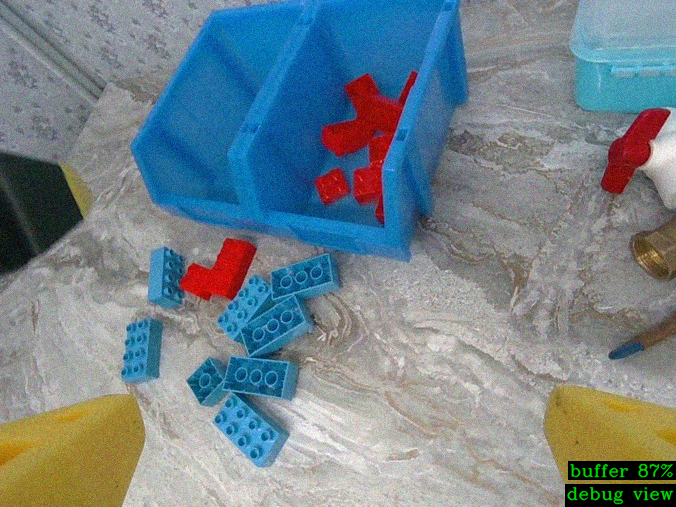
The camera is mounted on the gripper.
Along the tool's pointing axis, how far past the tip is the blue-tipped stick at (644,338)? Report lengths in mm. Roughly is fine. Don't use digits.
one hundred fifty-five millimetres
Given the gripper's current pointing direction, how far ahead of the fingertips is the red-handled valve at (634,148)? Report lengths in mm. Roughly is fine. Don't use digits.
two hundred forty millimetres
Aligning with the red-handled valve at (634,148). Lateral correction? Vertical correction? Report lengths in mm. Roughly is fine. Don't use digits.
two hundred twenty-one millimetres right and thirteen millimetres up
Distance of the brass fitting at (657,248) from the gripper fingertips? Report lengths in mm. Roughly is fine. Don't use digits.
two hundred ninety-nine millimetres
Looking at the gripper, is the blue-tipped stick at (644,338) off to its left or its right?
right
